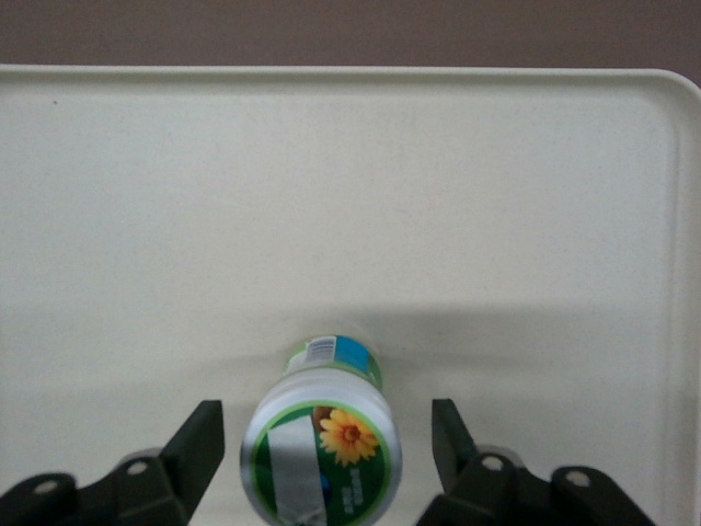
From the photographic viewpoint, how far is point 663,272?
219mm

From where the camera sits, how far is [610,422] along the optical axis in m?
0.224

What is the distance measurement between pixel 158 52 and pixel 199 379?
0.555ft

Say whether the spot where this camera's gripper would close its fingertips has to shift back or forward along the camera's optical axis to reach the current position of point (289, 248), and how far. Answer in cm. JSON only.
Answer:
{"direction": "forward", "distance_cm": 6.2}

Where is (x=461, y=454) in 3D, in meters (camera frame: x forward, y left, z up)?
(0.107, -0.027, -0.049)

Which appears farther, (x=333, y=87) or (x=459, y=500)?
(x=333, y=87)

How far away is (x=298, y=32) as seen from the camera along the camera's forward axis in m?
0.212

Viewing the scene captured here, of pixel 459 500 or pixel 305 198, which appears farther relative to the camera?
pixel 305 198

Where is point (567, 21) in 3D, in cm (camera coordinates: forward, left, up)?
(21.4, -10.9, 12.4)

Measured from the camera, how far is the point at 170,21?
21.1 cm

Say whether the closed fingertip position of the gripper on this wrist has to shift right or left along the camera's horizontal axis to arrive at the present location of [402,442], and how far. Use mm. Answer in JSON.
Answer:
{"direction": "right", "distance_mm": 35}

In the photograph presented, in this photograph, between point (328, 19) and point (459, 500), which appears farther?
point (328, 19)

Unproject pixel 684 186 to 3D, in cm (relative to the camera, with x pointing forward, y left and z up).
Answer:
(21.6, -17.0, 4.0)

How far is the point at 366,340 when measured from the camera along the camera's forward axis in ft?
0.723

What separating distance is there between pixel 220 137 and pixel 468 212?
0.432 ft

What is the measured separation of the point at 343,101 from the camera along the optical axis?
21.3 centimetres

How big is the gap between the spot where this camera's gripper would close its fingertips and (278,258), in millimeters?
89

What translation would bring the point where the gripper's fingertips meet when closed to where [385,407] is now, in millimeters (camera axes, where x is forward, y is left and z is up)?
(-11, -20, 4)

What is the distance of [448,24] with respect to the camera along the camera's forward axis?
0.698 feet

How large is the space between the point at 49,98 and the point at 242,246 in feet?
0.401

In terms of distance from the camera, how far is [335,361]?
0.173 m

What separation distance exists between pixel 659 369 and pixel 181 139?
0.911 feet

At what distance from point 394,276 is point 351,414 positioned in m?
0.093

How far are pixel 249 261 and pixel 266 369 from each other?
57mm

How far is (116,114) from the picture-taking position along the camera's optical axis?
0.212 m
